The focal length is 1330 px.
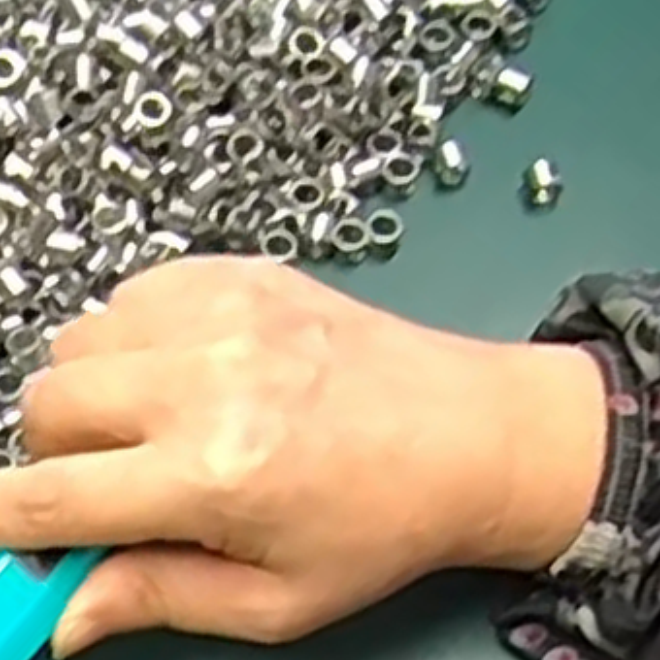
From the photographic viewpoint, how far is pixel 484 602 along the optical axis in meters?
0.338

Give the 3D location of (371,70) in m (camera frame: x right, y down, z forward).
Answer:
(0.011, -0.076, 0.410)

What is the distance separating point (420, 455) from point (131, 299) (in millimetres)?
79

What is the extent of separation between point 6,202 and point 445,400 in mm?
153

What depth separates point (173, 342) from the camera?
0.942 ft

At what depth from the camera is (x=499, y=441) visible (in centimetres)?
29.7

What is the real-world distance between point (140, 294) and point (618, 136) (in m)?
0.171

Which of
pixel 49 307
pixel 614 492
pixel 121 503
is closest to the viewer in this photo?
pixel 121 503

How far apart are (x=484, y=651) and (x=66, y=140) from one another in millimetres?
186

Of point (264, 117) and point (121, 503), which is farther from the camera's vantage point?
point (264, 117)

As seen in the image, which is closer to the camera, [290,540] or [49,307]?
[290,540]

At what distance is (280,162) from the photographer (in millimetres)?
403

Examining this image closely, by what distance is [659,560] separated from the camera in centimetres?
29.5

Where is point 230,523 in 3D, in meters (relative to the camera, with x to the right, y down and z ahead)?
(-0.020, 0.040, 0.271)

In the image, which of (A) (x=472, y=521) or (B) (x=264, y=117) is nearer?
(A) (x=472, y=521)

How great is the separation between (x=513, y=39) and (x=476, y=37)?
12 millimetres

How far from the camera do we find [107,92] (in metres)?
0.398

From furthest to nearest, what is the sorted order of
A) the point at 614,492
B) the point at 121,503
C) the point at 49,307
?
the point at 49,307 > the point at 614,492 > the point at 121,503

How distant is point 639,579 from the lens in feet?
0.969

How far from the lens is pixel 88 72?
39.8 centimetres

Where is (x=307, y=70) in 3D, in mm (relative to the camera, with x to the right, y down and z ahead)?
(-7, -76, 409)

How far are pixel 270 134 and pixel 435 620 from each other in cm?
15.2

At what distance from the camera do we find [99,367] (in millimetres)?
291
